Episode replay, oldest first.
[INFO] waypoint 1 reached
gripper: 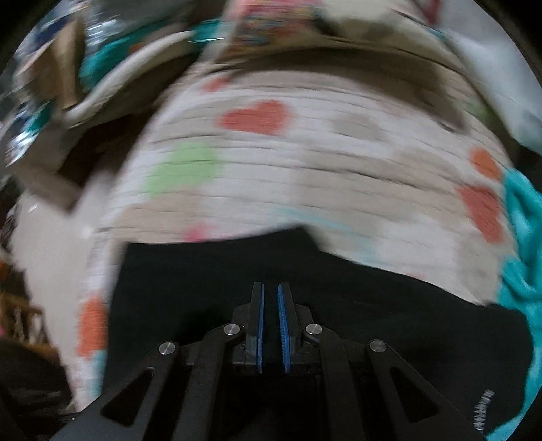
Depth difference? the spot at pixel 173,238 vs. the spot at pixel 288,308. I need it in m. 0.08 metres
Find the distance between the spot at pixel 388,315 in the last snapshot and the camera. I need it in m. 0.12 metres
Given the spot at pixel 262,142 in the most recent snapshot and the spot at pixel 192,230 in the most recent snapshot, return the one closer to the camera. The spot at pixel 192,230 in the most recent snapshot
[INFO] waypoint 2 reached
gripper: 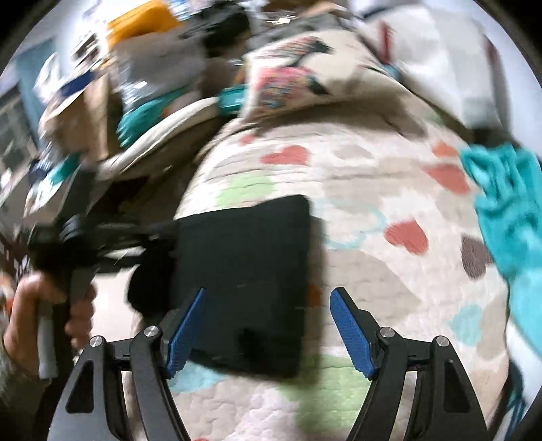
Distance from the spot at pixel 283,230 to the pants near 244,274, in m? 0.06 metres
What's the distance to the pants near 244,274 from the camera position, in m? 0.19 metres
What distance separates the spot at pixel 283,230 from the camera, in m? 0.22 metres
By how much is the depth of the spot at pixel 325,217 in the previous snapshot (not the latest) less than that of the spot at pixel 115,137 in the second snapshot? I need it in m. 0.38 metres
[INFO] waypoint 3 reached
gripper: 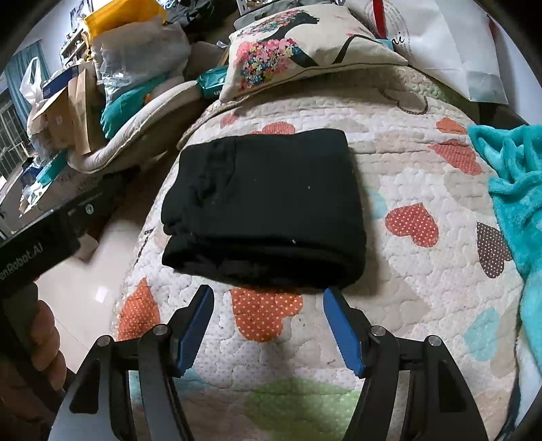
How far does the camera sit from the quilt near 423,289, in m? 0.14 metres
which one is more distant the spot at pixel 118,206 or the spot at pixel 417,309 The spot at pixel 118,206
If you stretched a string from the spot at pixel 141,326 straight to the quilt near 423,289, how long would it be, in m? 0.28 metres
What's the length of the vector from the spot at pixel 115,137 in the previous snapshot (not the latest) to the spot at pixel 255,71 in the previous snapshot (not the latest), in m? 0.55 metres
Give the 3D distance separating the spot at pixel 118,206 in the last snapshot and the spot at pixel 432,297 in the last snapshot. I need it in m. 1.36 metres
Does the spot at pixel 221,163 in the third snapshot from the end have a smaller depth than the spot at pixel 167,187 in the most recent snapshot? Yes
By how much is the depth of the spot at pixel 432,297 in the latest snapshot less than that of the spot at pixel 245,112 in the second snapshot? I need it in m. 0.27 metres
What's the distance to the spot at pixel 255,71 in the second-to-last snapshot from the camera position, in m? 0.39 metres
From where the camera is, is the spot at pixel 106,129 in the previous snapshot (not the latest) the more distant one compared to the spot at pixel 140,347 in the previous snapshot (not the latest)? Yes
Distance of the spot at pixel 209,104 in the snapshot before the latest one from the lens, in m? 0.47 metres
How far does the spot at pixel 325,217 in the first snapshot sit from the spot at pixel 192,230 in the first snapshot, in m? 0.12 metres
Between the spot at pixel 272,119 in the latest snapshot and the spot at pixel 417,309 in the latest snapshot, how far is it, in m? 0.37 metres
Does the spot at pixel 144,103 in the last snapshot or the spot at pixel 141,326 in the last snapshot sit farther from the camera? The spot at pixel 144,103 in the last snapshot
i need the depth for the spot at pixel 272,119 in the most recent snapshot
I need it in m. 0.35 metres
